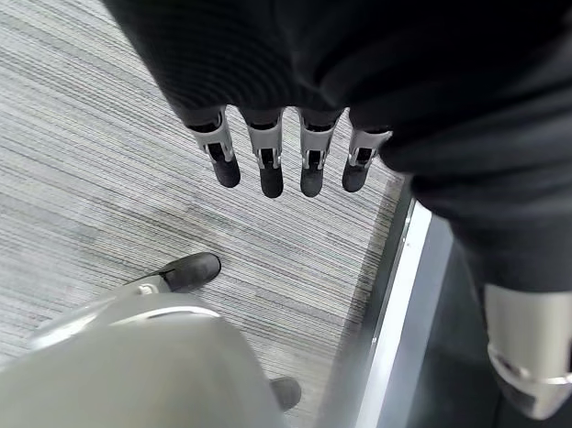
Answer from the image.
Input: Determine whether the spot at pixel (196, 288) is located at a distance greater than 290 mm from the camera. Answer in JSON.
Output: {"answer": true}
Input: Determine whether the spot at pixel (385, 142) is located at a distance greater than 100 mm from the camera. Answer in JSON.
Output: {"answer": false}
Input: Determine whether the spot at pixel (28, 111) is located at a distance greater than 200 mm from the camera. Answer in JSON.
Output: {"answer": true}
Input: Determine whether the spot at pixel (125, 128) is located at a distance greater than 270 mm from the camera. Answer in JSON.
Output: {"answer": true}
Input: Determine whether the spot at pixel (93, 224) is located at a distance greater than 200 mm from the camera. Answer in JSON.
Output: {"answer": true}
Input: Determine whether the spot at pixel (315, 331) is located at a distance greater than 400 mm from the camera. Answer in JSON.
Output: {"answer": true}
